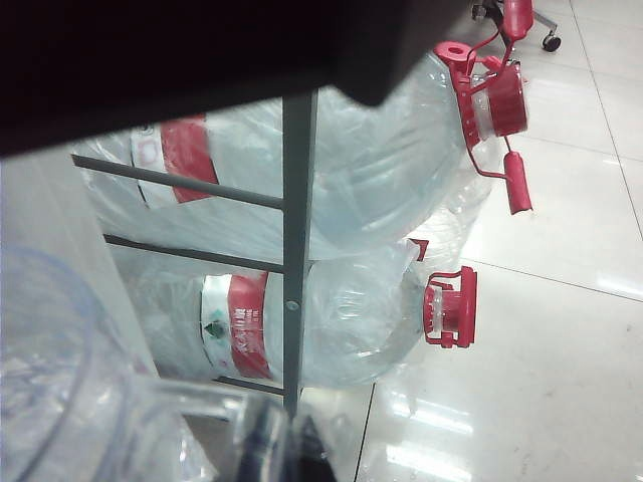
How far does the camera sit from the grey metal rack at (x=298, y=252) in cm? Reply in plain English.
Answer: That's 40.1cm.
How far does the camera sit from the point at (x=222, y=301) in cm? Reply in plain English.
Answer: That's 63.8cm.
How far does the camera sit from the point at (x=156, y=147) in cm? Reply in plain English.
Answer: That's 44.8cm.
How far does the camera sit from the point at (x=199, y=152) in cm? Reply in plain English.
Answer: That's 42.7cm.
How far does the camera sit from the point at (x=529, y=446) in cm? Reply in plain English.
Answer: That's 78.2cm.
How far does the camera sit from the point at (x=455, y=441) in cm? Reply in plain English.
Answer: That's 78.0cm.
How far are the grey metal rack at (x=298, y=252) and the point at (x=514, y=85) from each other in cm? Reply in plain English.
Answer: They're about 23.9cm apart.
